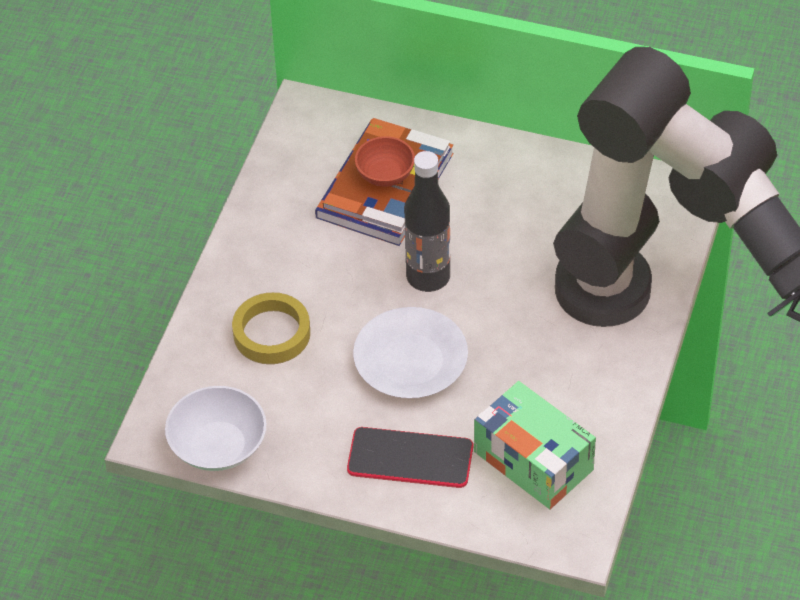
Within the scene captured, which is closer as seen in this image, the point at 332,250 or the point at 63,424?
the point at 332,250

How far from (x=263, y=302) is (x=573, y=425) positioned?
18.51 inches

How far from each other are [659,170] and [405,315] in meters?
0.441

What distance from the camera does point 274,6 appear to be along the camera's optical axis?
349.9cm

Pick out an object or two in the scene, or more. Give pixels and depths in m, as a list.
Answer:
- bottle [427,228]: 3.257 m
- box [534,444]: 3.111 m

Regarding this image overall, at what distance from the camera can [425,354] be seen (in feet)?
10.789

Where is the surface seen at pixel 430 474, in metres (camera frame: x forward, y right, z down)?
(3.164, 0.038, 0.220)

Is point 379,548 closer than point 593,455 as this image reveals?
No

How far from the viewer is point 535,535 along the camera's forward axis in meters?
3.114

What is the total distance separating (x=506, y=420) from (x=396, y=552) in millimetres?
732

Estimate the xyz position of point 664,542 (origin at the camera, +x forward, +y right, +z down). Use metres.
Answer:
(3.815, 0.402, 0.369)

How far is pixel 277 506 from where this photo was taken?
10.365ft

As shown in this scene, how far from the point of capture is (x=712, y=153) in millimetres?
3098

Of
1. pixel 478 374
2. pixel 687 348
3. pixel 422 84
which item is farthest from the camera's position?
pixel 687 348

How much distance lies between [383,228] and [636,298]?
1.190 ft

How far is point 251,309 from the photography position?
332.3 centimetres

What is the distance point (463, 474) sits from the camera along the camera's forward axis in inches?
124.53

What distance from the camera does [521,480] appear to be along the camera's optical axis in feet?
10.315
